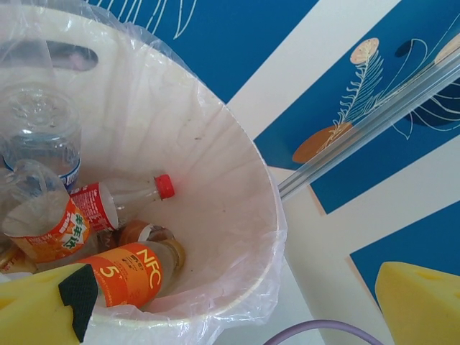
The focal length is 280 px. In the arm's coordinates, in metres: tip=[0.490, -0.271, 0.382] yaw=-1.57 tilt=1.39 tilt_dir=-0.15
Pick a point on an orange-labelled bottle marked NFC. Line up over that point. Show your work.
Orange-labelled bottle marked NFC: at (130, 272)
Where the gripper would land: (143, 337)
Error right in the picture: about 0.010 m, ignoring height (the point only appears left of the landing spot because of the viewpoint)
Error up in the picture: about 0.072 m
Picture right, in the arm's axes = (cos(yaw), sin(yaw)) = (cos(-1.57), sin(-1.57)) = (0.001, -1.000)
Picture up, in the arm's axes = (-sin(yaw), cos(yaw)) = (1.000, 0.001)
Move = error right * picture right + error up * picture up = 0.010 * (0.001, -1.000) + 0.072 * (1.000, 0.001) = (0.072, -0.010) m
New position = tip + move = (0.490, -0.271) + (0.072, -0.010) = (0.562, -0.281) m
Length of the move = sqrt(0.072^2 + (-0.010)^2) = 0.073 m
Lined up before moving (within 0.02 m)? 0.073 >= 0.02, so no
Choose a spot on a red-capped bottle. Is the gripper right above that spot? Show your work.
Red-capped bottle: at (132, 195)
Where the gripper would land: (143, 337)
Error right in the picture: about 0.002 m
Error up in the picture: about 0.202 m
Picture right, in the arm's axes = (cos(yaw), sin(yaw)) = (cos(-1.57), sin(-1.57)) = (0.001, -1.000)
Picture up, in the arm's axes = (-sin(yaw), cos(yaw)) = (1.000, 0.001)
Move = error right * picture right + error up * picture up = 0.002 * (0.001, -1.000) + 0.202 * (1.000, 0.001) = (0.202, -0.002) m
New position = tip + move = (0.490, -0.271) + (0.202, -0.002) = (0.692, -0.273) m
Length of the move = sqrt(0.202^2 + (-0.002)^2) = 0.202 m
Lined up (within 0.02 m)? 0.202 >= 0.02, so no
